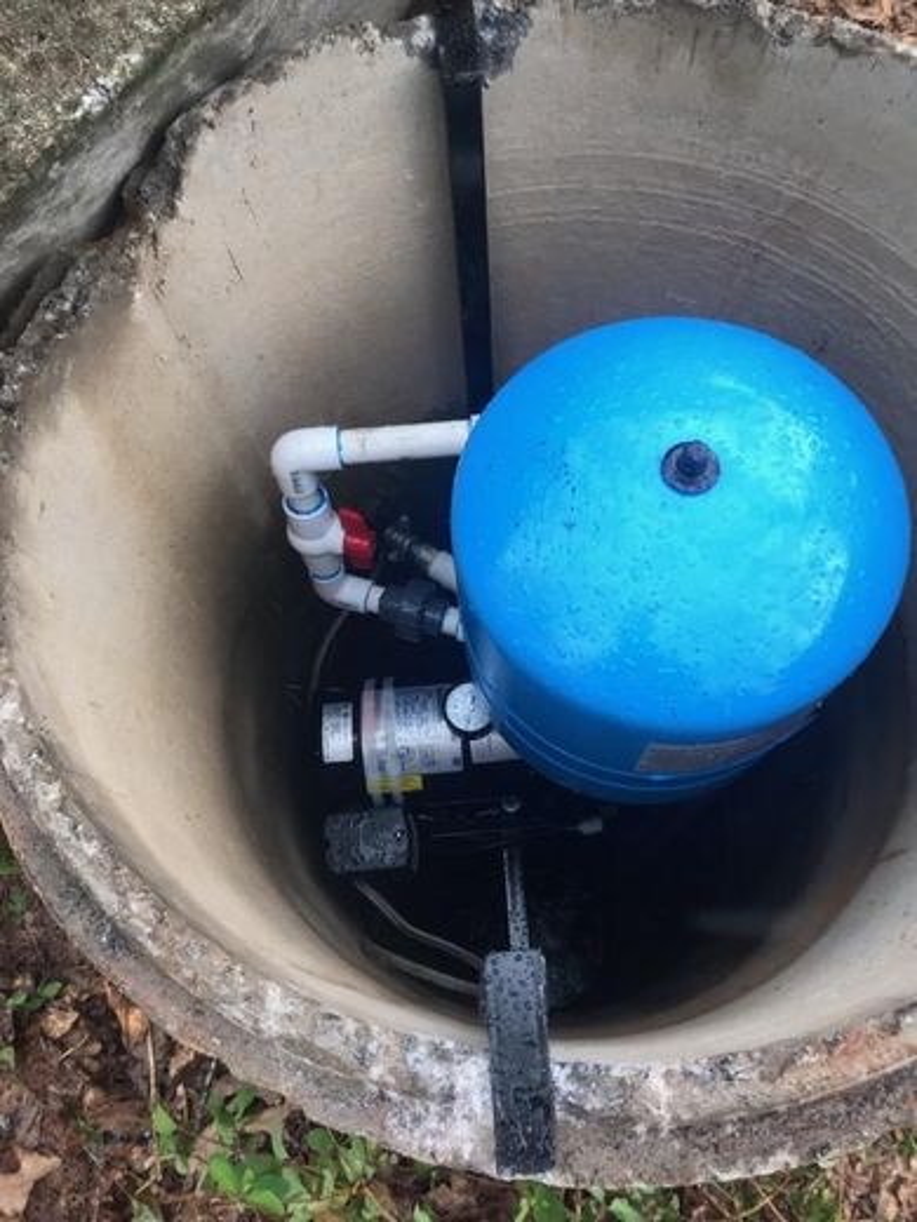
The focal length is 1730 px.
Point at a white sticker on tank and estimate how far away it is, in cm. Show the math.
Pixel: (715, 750)
Opposite edges: (638, 769), (812, 715)
Size in pixels = sqrt((812 - 638)^2 + (769 - 715)^2) = 182 px
True size: about 18.0 cm
Depth = focal length * true size / size in pixels = 1730 * 18.0 / 182 = 171.1 cm
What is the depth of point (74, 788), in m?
1.607
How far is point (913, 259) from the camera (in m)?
1.926
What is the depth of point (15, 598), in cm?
166.8
